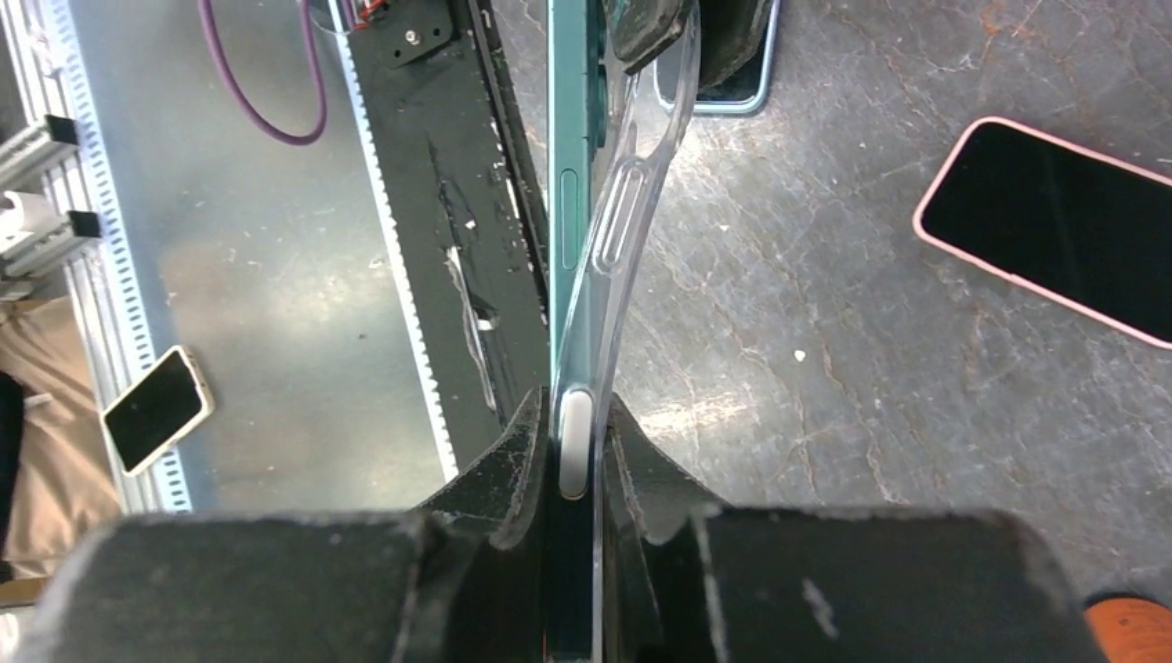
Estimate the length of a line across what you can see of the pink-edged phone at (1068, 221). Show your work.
Actual span: about 7.8 cm
Edges: (1037, 293), (1100, 153)
Apparent span = sqrt((1100 - 1037)^2 + (293 - 153)^2) = 154 px
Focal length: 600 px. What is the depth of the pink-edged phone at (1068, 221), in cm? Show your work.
Depth = focal length * actual span / apparent span = 600 * 7.8 / 154 = 30.4 cm
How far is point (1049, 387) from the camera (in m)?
0.340
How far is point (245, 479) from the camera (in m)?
0.600
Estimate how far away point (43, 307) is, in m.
0.754
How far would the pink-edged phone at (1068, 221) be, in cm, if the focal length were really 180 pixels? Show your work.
Depth = focal length * actual span / apparent span = 180 * 7.8 / 154 = 9.1 cm
